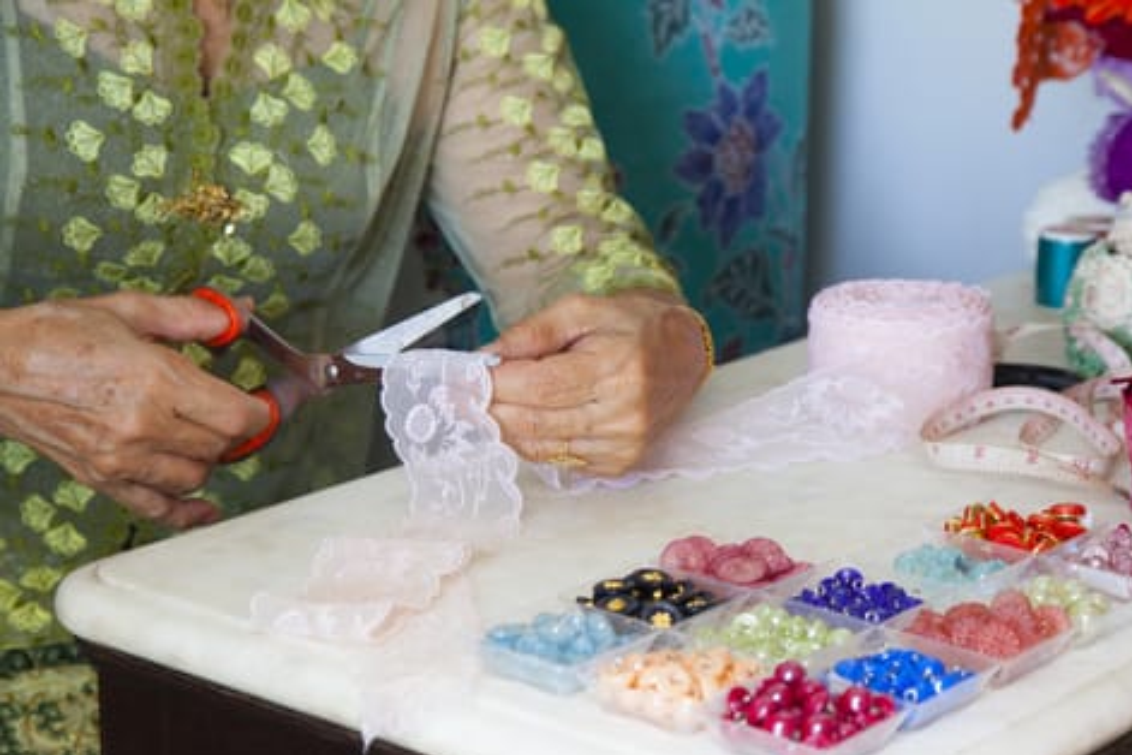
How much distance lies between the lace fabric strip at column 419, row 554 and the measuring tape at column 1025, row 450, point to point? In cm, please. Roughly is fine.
36
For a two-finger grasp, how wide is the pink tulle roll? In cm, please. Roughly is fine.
11
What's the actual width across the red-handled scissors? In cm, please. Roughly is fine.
7
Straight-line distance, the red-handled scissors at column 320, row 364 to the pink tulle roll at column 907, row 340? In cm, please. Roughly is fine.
34
